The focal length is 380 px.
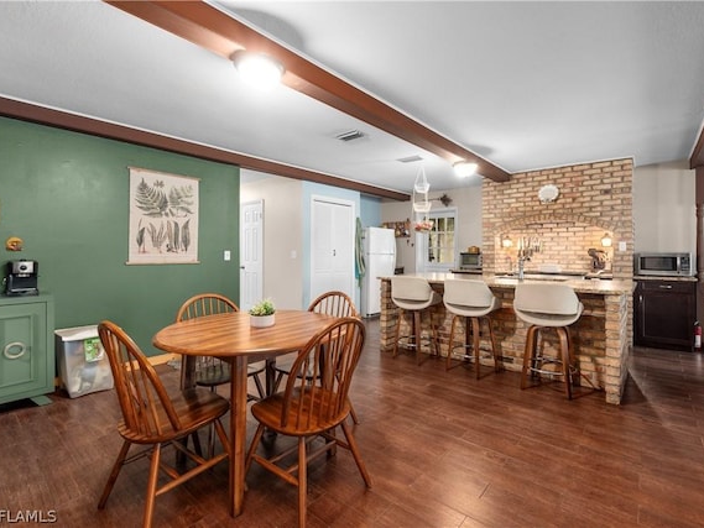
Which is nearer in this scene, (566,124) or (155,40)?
(155,40)

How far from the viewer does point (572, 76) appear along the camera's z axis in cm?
261

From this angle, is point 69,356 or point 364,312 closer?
point 69,356

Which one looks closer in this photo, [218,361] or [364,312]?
[218,361]

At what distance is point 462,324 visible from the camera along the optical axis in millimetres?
4057

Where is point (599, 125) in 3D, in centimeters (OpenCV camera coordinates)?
(241, -135, 359)

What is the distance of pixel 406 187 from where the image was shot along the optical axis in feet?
22.8

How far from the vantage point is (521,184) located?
5.60 meters

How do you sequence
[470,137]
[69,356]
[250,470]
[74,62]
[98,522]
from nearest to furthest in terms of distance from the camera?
[98,522] < [250,470] < [74,62] < [69,356] < [470,137]

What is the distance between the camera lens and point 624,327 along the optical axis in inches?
127

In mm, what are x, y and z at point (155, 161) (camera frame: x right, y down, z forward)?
(-2087, -1091, 4093)

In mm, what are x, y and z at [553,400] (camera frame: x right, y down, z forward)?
(1632, 1101, 2992)

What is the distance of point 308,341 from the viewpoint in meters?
1.74

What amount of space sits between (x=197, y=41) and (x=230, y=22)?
0.67ft

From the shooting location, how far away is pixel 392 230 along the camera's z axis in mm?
7394

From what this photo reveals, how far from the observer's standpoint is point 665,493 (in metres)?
1.82

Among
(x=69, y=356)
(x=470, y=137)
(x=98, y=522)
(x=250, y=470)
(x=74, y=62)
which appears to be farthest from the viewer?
(x=470, y=137)

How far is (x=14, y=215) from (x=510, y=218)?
5.83 metres

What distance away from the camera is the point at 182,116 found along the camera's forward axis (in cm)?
350

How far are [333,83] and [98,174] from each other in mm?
2601

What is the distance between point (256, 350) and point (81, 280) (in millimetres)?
2858

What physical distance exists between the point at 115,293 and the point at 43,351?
859mm

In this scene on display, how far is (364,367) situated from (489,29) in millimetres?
3017
